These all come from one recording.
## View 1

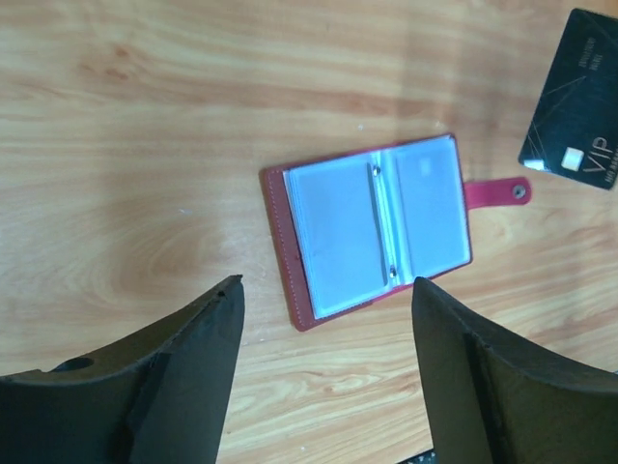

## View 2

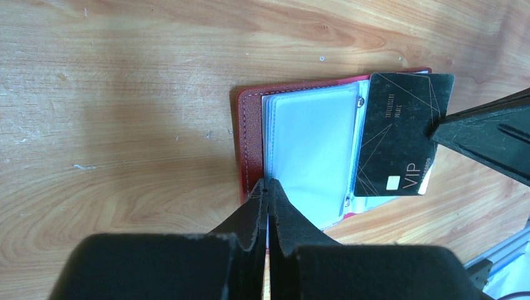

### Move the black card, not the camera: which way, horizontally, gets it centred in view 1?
left

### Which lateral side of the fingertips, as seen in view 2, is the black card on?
right

